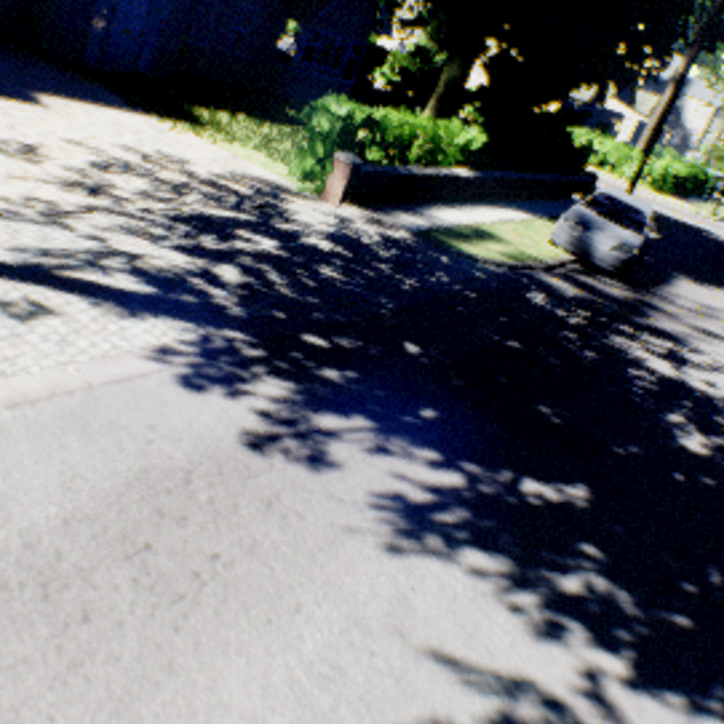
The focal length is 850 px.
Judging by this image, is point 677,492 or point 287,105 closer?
point 677,492

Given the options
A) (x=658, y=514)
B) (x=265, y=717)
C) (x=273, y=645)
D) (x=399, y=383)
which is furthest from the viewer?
(x=399, y=383)

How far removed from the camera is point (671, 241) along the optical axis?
30.0 m

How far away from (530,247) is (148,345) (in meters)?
12.7

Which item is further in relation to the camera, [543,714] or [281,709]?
[543,714]

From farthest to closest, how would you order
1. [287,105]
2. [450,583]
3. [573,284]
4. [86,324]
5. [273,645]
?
[287,105] → [573,284] → [86,324] → [450,583] → [273,645]

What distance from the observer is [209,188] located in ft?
46.7

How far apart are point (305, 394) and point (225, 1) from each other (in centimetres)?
2086

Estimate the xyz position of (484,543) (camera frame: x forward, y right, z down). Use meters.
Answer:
(7.12, 0.98, 1.43)

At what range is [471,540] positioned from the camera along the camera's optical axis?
7086 mm

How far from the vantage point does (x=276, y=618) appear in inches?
214

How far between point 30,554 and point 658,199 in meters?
42.9

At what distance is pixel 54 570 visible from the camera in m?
5.09

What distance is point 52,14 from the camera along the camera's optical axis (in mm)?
19774

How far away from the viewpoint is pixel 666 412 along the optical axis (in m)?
12.0

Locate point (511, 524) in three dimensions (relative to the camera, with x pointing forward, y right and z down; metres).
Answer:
(7.56, 1.28, 1.36)

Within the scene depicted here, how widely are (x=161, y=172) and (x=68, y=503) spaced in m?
9.51

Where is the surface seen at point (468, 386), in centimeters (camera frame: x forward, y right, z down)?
(1019, 125, 24)

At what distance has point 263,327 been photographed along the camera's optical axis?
950cm

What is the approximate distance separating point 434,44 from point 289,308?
2571 centimetres

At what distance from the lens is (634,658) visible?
648 centimetres

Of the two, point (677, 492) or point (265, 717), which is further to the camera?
point (677, 492)

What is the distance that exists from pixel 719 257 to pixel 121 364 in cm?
2756
